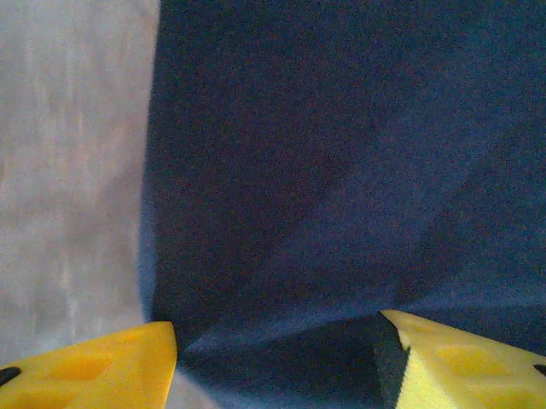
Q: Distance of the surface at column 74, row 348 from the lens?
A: 7.3 centimetres
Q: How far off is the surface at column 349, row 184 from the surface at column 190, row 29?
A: 5.5 centimetres
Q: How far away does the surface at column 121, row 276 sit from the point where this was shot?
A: 9.8 centimetres
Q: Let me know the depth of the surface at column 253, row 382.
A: 10.7 centimetres
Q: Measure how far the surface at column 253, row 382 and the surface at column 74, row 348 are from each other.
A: 5.7 centimetres
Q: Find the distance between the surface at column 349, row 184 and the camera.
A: 9.2 centimetres
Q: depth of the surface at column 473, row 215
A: 9.5 centimetres
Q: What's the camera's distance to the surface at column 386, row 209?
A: 9.4 centimetres
